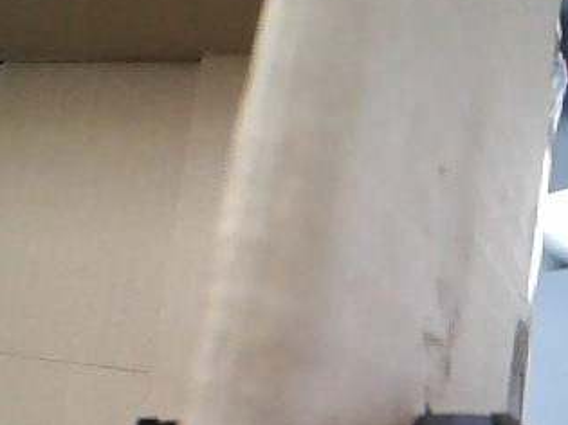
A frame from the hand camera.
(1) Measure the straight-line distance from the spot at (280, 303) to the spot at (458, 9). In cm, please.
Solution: Roughly 6.4 cm.
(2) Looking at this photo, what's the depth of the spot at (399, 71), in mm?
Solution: Roughly 96 mm.
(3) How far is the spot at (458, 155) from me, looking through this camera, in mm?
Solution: Roughly 130 mm.
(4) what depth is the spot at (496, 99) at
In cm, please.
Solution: Roughly 15.8 cm.
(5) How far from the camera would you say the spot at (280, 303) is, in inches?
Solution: Roughly 2.9 in.
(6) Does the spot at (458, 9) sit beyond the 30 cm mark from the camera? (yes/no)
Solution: No.
